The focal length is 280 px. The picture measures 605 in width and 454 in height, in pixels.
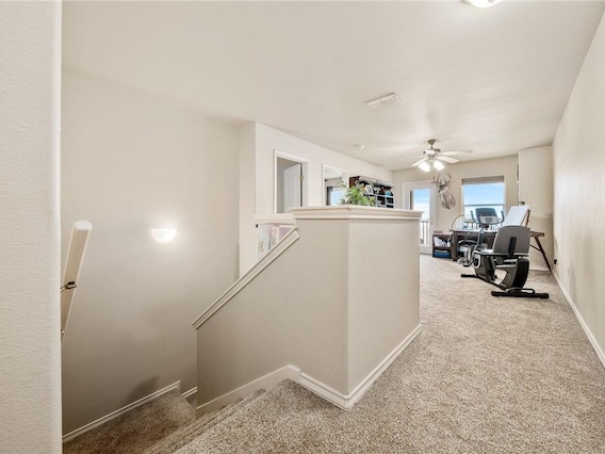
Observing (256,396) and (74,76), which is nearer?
(256,396)

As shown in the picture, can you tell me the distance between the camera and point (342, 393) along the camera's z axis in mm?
1494

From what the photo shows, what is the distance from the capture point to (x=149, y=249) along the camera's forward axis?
3.41 m

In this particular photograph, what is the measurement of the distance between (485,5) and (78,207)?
3858mm

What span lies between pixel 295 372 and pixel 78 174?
289cm

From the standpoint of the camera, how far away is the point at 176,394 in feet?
11.8

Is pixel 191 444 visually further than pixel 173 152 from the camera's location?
No

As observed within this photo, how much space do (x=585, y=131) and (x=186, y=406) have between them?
16.3ft

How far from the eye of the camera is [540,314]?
2.71m

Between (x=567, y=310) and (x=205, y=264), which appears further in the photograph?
(x=205, y=264)

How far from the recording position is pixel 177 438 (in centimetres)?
157

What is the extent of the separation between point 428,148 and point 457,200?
2454 mm

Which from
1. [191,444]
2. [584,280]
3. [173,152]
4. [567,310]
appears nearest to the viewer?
[191,444]

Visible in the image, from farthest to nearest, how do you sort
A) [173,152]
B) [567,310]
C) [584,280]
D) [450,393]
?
1. [173,152]
2. [567,310]
3. [584,280]
4. [450,393]

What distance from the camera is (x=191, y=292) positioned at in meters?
3.78

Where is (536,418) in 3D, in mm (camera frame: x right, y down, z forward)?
(1179, 962, 1343)

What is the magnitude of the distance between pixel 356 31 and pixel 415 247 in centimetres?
179

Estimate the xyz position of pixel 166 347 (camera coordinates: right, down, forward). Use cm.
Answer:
(-170, 153, 360)

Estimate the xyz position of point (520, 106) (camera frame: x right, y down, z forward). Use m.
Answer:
(2.76, -1.53, 3.38)

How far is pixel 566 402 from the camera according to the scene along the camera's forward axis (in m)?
1.44

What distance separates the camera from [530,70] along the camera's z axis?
8.47ft

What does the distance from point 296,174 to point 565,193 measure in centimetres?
393

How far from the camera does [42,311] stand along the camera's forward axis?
0.69 metres
